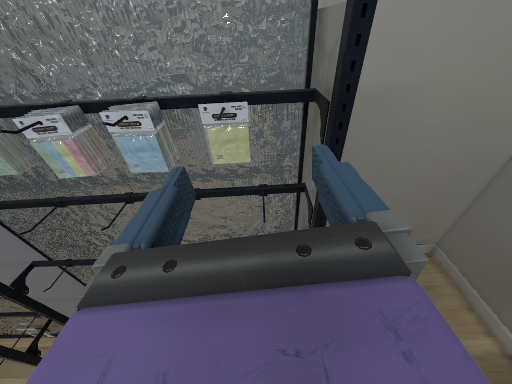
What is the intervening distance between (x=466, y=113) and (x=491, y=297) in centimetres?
102.6

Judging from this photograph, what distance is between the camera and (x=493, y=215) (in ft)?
3.431

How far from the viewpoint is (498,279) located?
1040 millimetres

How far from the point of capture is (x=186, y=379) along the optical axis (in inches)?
1.57

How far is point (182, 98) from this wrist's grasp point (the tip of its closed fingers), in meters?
0.300

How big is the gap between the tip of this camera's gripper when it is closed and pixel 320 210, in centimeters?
29.5

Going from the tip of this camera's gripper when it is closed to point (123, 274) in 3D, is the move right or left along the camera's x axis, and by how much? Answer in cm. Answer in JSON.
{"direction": "left", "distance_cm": 3.8}

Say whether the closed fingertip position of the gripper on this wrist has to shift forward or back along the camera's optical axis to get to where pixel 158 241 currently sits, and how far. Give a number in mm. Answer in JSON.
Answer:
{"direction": "back", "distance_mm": 50}

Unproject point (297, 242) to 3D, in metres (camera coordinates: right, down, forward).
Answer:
(0.013, 0.016, 0.063)

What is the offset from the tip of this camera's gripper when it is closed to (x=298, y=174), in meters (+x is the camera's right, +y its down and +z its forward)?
(0.120, -0.032, 0.383)

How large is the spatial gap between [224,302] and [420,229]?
1.692 meters

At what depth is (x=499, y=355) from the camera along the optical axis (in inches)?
39.71

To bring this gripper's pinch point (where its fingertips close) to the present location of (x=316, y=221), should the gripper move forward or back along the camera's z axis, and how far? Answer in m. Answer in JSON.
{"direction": "forward", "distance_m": 0.277}

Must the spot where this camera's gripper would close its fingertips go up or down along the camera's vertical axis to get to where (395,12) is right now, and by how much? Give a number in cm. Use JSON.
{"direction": "up", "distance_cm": 55.5}

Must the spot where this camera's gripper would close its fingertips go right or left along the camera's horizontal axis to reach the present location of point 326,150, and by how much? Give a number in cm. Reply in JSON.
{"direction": "right", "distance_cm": 5.1}

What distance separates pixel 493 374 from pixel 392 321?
1689mm

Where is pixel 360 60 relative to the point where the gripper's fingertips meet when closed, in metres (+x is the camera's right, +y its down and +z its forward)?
(0.133, -0.146, 0.088)

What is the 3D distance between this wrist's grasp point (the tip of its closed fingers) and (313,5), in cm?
34.5

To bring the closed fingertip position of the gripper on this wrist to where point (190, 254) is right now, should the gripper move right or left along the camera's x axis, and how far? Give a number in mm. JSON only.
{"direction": "left", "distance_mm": 17}

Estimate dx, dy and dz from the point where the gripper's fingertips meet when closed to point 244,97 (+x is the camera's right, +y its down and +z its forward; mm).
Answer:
(-17, -161, 215)
